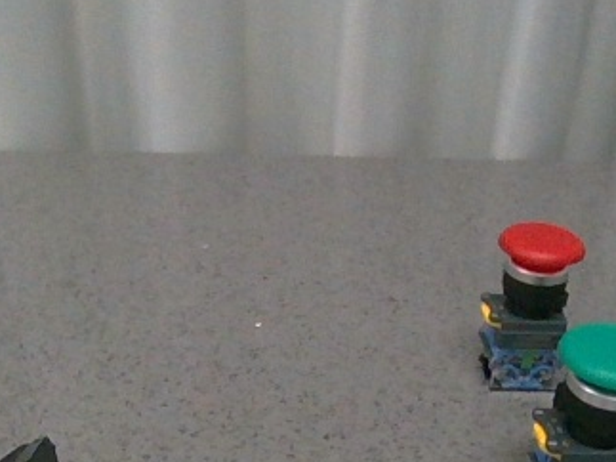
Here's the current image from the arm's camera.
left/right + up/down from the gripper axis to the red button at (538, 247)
Right 10.4 cm; down 8.3 cm

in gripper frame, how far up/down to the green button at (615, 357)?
Down 8.2 cm

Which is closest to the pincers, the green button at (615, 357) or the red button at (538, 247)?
The green button

